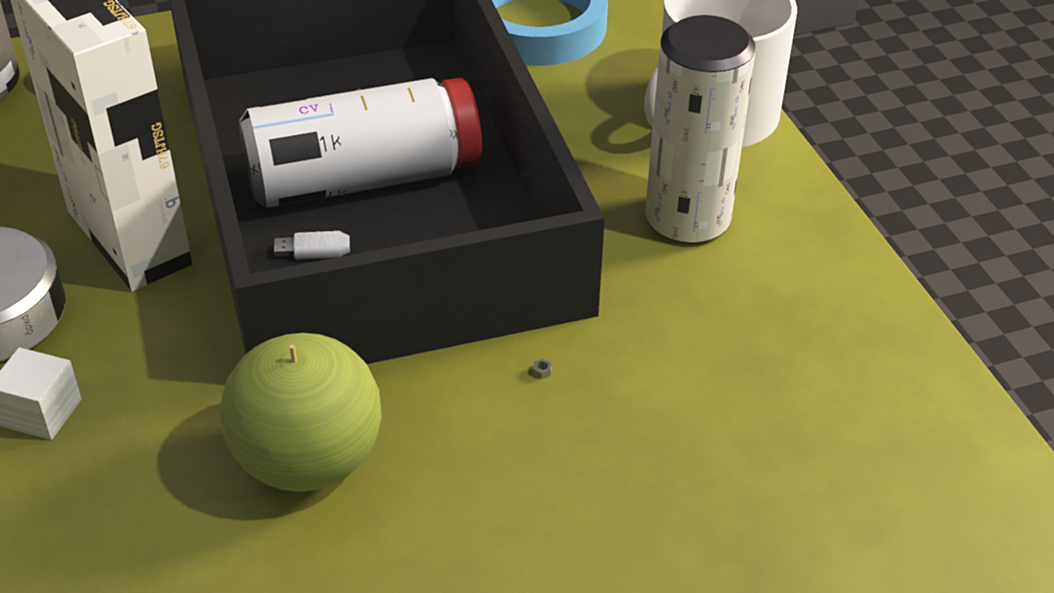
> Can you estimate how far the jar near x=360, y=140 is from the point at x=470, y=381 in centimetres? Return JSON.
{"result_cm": 17.1}
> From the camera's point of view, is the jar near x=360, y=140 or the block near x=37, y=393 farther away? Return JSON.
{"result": "jar"}
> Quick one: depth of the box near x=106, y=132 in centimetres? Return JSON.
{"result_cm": 77.5}
